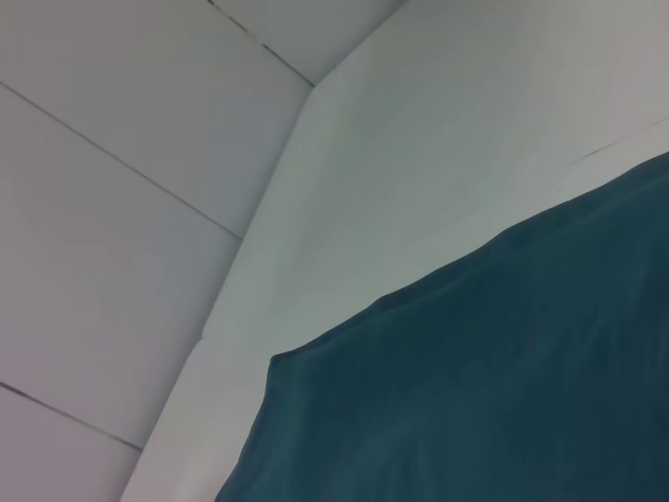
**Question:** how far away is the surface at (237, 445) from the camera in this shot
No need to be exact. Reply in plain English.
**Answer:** The distance between the lens and the surface at (237, 445) is 26 in.

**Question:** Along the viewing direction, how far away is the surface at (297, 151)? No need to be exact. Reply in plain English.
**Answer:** The depth at the surface at (297, 151) is 44 in.

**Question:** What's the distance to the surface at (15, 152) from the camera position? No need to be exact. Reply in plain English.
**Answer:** From where the picture was taken, the surface at (15, 152) is about 37 in away.

